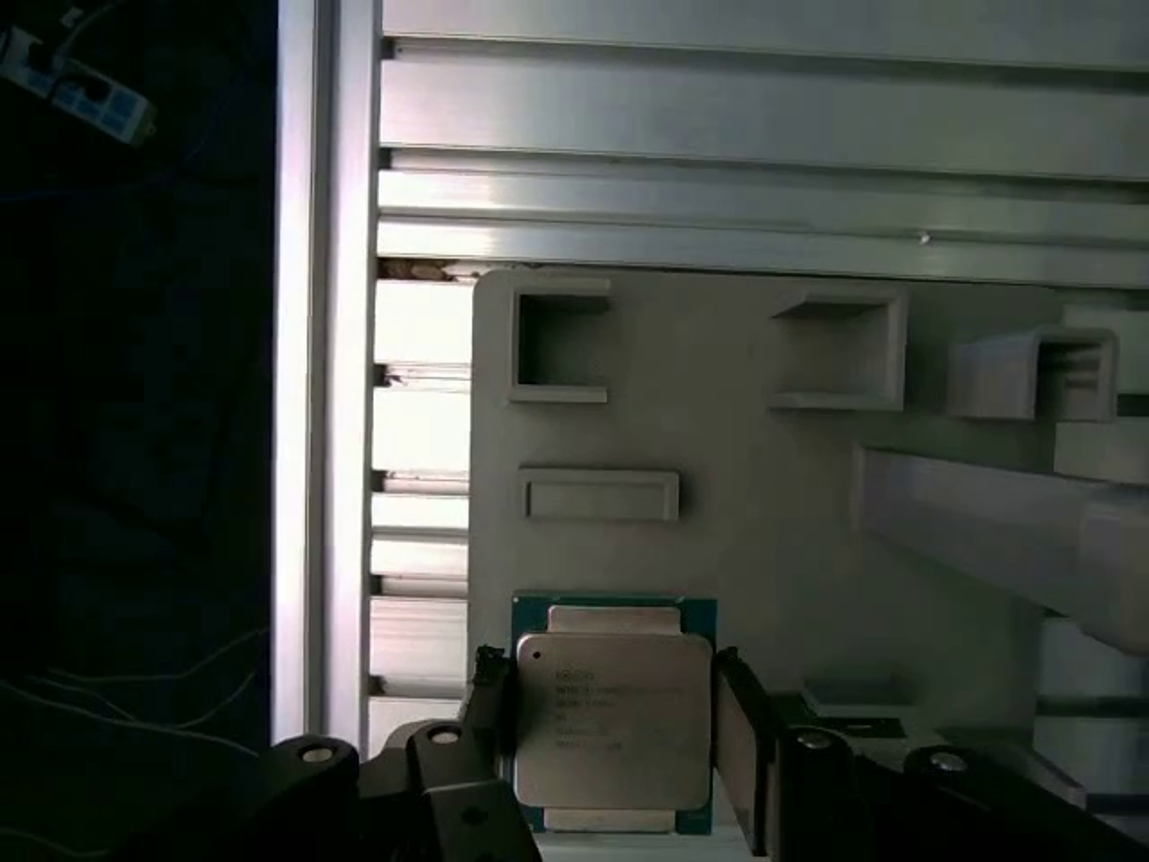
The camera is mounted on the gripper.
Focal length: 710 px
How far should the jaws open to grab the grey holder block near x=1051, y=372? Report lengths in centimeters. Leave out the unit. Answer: 2.8
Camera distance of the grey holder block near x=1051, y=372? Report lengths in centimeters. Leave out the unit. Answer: 24.0
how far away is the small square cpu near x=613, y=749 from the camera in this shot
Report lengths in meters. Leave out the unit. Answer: 0.152
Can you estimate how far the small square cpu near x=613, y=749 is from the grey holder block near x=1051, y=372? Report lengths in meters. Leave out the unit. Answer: 0.200
